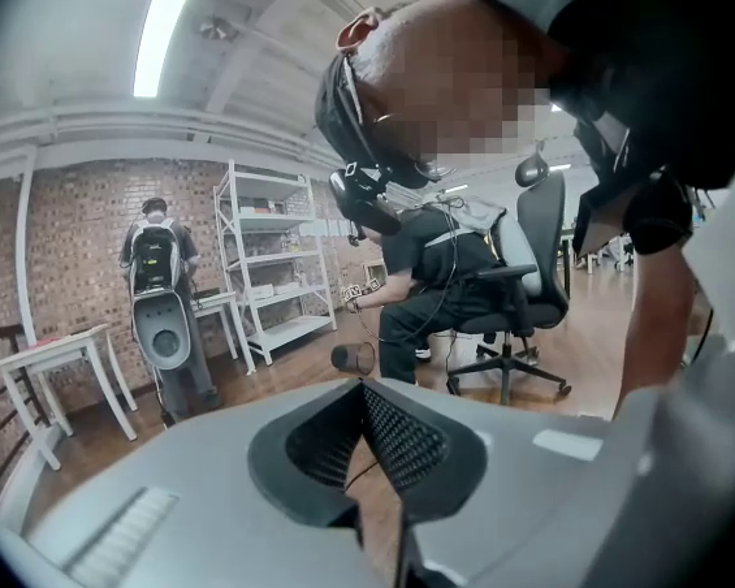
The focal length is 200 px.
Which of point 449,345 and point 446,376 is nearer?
point 446,376

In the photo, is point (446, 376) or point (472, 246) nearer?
point (472, 246)

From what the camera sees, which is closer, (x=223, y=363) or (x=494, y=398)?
(x=494, y=398)

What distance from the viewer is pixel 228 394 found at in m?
1.163

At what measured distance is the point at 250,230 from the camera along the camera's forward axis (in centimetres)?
186.5

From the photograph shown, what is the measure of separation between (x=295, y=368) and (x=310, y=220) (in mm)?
1464

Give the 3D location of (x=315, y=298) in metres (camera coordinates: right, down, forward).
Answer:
(-0.715, 0.065, 2.663)

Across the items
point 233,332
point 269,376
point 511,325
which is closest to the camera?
point 511,325

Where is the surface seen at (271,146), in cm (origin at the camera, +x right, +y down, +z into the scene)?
(-116.0, -177.0, 187.9)

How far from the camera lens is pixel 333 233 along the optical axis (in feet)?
9.751

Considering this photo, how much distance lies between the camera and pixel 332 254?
2.947 metres

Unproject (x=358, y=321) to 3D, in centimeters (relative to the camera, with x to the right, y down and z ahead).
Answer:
(-11.2, 34.6, 241.5)

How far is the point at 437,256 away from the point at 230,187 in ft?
5.457

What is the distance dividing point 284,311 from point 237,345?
0.668 m

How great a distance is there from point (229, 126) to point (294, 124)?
35.82 inches

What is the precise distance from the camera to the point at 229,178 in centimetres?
128.6

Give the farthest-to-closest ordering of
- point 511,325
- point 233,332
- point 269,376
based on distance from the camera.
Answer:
point 233,332, point 269,376, point 511,325

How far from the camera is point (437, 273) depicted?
2.571ft

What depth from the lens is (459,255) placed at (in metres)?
0.722

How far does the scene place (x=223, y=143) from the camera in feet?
5.109

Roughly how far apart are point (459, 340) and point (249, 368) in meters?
1.764

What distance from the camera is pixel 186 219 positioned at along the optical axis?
4.562 feet

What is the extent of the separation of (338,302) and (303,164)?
216.0 centimetres
